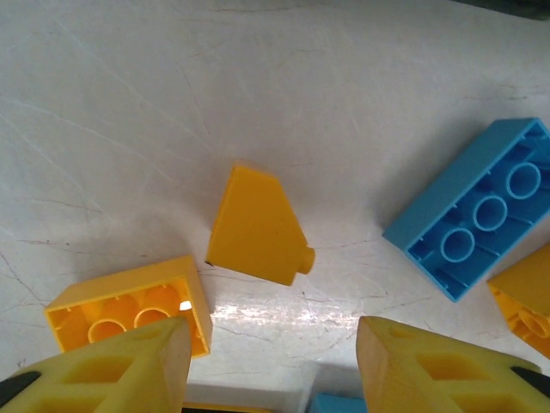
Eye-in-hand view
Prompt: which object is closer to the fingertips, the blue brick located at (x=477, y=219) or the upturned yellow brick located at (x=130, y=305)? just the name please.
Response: The upturned yellow brick

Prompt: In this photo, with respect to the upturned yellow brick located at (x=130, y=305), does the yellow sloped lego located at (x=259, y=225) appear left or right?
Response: Right

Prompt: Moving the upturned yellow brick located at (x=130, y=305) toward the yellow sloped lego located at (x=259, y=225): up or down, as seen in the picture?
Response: Up

